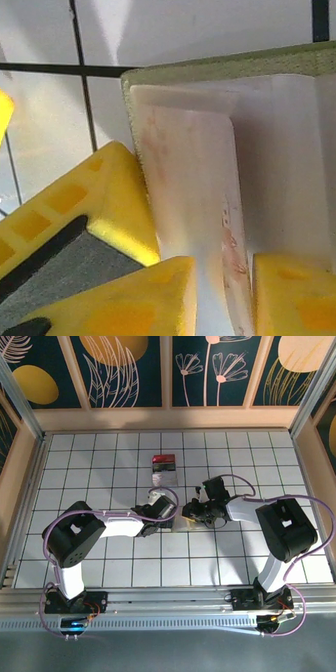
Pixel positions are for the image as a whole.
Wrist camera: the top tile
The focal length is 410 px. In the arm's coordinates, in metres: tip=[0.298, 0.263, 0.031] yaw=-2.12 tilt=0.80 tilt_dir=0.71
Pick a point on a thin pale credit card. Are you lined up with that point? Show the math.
Thin pale credit card: pixel (234, 250)
Spot straight below the gripper: (241, 263)
Error right in the image ≈ -0.002 m
Error up in the image ≈ 0.002 m
Image right, in the arm's axes = (cos(yaw), sin(yaw)) = (cos(-2.12), sin(-2.12)) = (-0.522, -0.853)
Image up, in the arm's axes = (-sin(yaw), cos(yaw)) = (0.853, -0.522)
Move = error right × image right + error up × image up = -0.002 × (-0.522, -0.853) + 0.002 × (0.853, -0.522) = (0.003, 0.001) m
Goal = tip + move = (0.298, 0.263) + (0.003, 0.001) = (0.301, 0.264) m
Length of the move = √(0.003² + 0.001²) = 0.003 m
Lined up (within 0.02 m)? 0.003 < 0.02, so yes
